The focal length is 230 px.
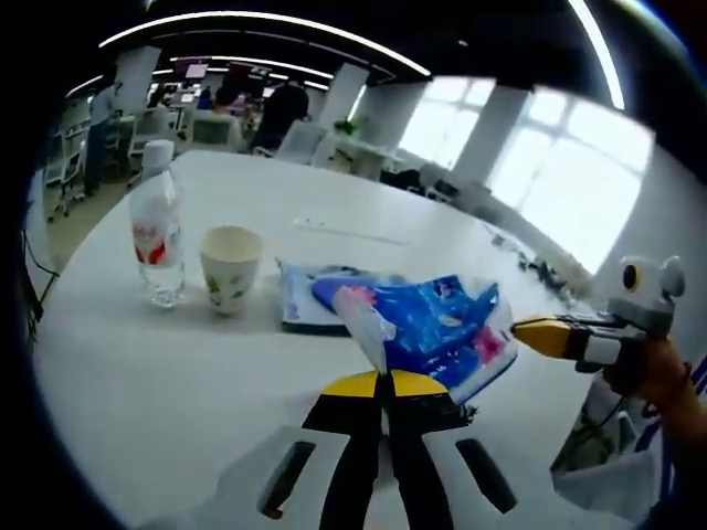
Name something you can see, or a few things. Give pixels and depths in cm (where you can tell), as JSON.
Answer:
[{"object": "water bottle", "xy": [157, 237]}, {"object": "paper cup", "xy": [232, 268], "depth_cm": 19.0}, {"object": "black cable", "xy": [473, 412]}, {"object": "blue tissue pack", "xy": [425, 326], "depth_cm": 14.6}, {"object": "white table", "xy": [166, 375]}]

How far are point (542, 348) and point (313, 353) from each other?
22.4cm

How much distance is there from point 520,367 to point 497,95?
11.806ft

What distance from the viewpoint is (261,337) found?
0.742 ft

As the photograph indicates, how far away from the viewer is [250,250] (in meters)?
0.231

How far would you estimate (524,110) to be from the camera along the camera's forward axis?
2000mm

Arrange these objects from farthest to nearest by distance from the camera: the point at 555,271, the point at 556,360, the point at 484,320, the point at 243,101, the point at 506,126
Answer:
the point at 506,126, the point at 243,101, the point at 555,271, the point at 556,360, the point at 484,320

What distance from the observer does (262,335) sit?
0.229 metres

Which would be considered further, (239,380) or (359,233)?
(359,233)

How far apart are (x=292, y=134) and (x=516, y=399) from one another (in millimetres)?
2083

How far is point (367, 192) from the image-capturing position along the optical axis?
0.857 m

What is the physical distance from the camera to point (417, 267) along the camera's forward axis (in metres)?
0.506

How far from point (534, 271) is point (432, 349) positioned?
1.211 m

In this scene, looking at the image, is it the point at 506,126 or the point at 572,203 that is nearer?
the point at 572,203

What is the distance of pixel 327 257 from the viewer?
0.402 m

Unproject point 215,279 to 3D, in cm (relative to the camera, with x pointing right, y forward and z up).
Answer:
(-15.8, 19.1, -0.7)

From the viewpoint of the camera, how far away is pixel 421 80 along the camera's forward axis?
11.906ft

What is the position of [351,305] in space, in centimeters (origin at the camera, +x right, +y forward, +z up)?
(-1.5, 14.3, -2.0)
